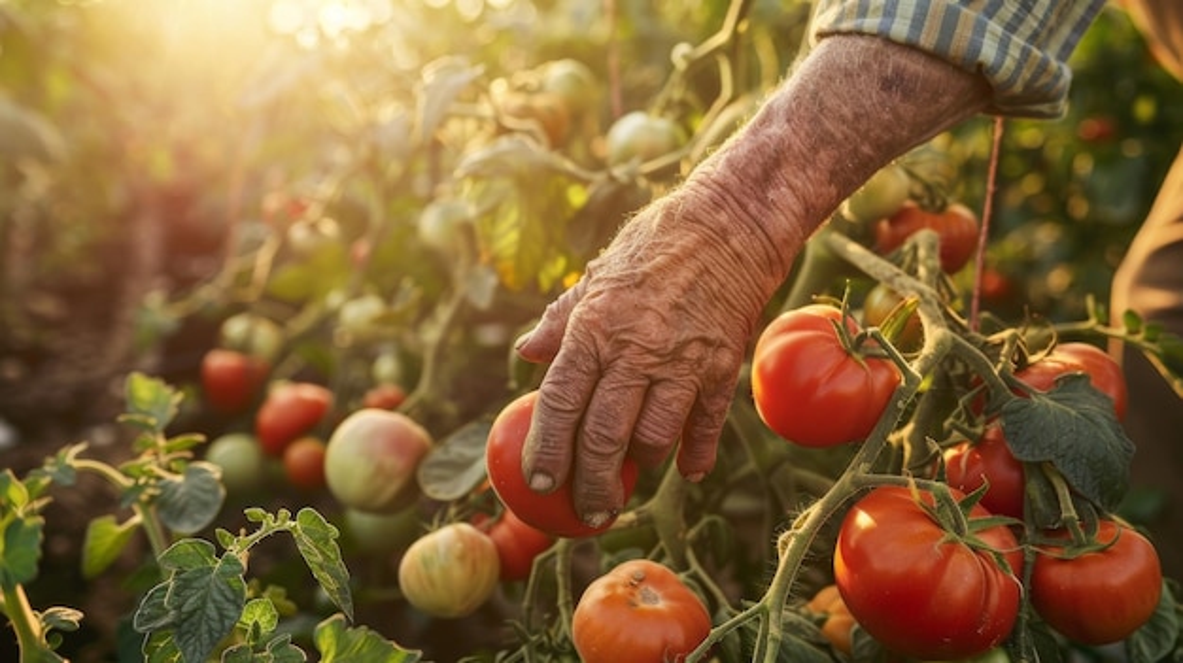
- Planning a pinch grasp on the unripe green tomato at pixel (375, 459): how wide is it? Answer in inches.
- About 2.9 inches
- The red tomato at pixel (516, 486) — how wide is it in reality? Answer in inches.
- About 3.0 inches
- What's the depth of the unripe green tomato at pixel (375, 459) in this frame? Answer in inches.
- About 39.5 inches
- Give me the depth of the red tomato at pixel (516, 486). Answer in inches.
- About 29.9 inches
